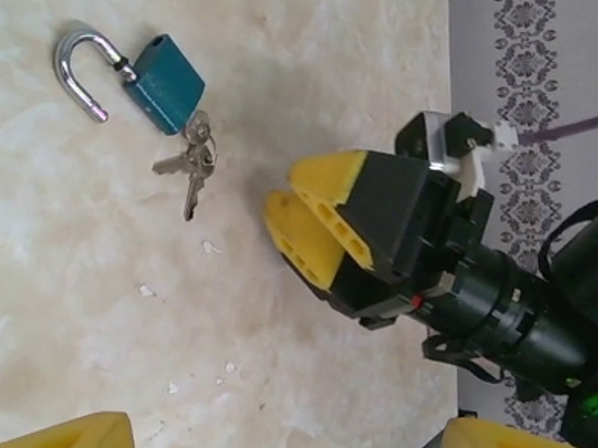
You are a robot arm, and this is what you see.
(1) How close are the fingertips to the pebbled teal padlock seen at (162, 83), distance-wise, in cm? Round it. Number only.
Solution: 23
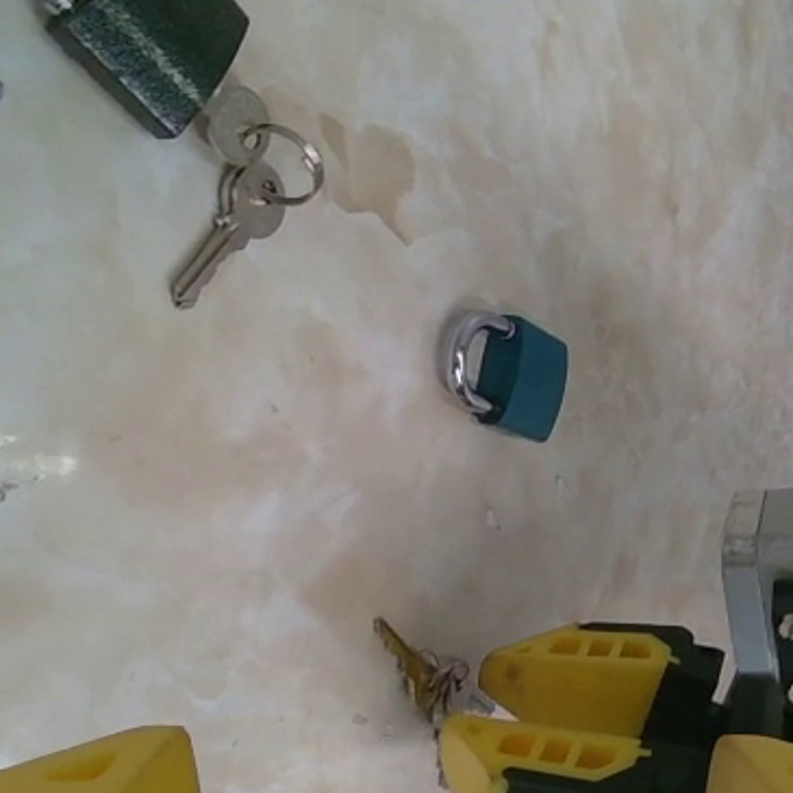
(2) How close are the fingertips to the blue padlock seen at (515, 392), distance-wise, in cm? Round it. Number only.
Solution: 20
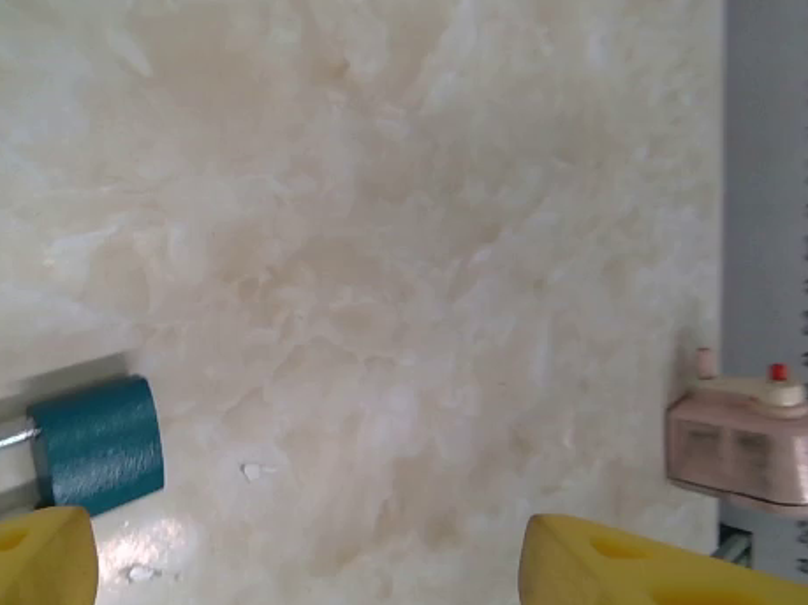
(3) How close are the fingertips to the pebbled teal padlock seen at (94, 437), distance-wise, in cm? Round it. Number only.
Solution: 12
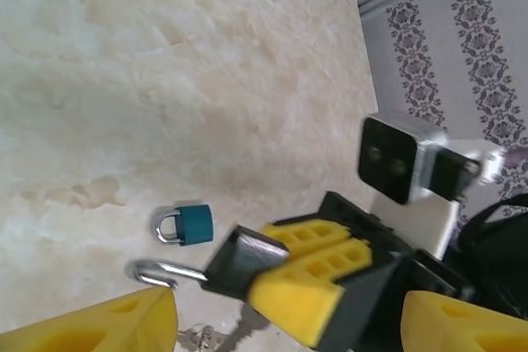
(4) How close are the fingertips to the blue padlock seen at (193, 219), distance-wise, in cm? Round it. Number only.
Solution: 30
